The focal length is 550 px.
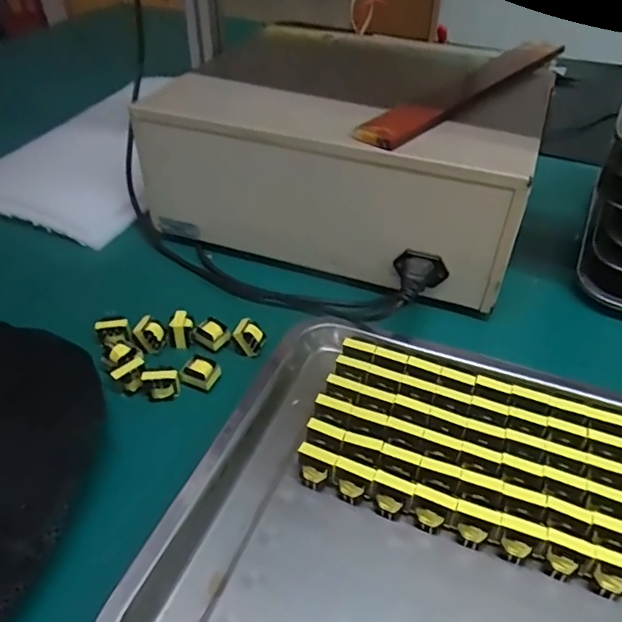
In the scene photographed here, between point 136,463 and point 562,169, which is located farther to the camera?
point 562,169

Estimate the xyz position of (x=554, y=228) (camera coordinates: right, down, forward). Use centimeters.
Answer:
(32.0, -10.9, 71.7)

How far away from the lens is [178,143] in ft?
1.641

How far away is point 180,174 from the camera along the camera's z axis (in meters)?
0.519

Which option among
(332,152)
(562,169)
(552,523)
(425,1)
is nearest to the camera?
(552,523)

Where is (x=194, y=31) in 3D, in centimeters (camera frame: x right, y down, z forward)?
(-12.4, -29.7, 58.2)

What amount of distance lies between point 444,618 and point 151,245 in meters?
0.427

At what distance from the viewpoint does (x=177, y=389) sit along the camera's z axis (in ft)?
1.316

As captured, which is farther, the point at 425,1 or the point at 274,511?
the point at 425,1

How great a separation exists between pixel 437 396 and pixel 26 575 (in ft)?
0.873

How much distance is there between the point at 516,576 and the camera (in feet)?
1.016

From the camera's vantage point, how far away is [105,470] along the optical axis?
33.9 centimetres

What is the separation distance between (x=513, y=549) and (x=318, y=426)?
13.3 cm

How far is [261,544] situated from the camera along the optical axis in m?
0.317

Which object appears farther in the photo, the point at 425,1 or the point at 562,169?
the point at 425,1

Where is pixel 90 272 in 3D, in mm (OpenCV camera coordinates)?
(-223, -39, 554)

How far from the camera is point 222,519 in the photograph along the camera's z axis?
32.5 centimetres

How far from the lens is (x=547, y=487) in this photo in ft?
1.082

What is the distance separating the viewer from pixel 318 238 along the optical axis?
0.549m

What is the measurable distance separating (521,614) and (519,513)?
5.2 centimetres

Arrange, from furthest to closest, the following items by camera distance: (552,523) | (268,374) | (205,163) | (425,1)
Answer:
(425,1)
(205,163)
(268,374)
(552,523)

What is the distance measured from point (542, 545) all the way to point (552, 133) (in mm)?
651

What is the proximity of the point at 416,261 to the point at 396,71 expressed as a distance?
0.263 m
